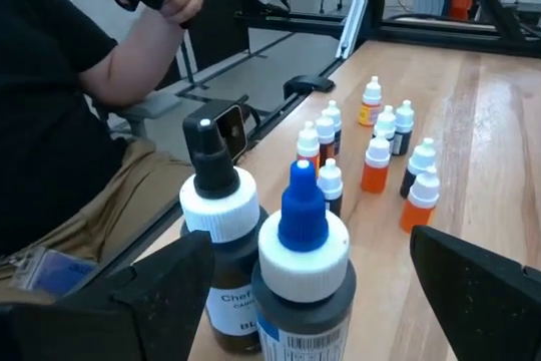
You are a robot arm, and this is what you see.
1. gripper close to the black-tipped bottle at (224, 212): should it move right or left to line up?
left
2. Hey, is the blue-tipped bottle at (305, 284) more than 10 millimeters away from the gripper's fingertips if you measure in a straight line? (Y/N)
Y
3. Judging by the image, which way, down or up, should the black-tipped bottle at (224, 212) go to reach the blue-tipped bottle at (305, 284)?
down
